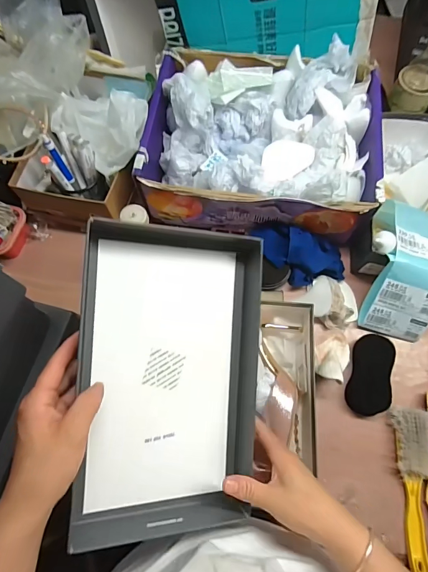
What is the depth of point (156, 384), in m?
0.356
